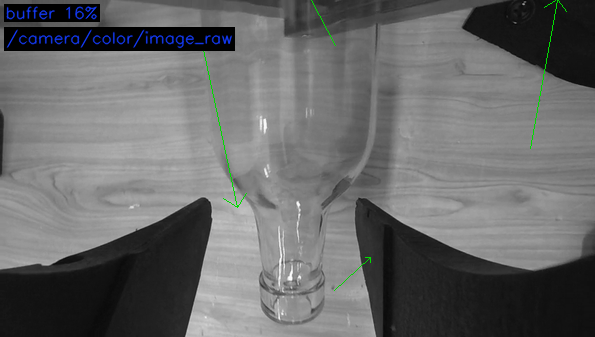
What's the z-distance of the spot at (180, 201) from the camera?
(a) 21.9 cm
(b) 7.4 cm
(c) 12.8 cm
a
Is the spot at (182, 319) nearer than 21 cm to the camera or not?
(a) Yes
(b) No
a
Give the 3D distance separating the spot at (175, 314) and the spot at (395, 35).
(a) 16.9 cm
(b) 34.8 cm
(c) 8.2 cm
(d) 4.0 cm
a
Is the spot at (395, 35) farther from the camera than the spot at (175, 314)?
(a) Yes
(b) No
a
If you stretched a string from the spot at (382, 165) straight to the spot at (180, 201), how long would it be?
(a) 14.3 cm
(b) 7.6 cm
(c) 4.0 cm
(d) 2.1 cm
a
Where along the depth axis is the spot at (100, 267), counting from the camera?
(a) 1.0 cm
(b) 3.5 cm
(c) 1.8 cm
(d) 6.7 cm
d
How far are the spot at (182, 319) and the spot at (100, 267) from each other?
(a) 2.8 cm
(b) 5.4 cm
b
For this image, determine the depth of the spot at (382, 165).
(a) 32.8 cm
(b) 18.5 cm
b
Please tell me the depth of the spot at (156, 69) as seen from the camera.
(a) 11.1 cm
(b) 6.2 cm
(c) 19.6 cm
c
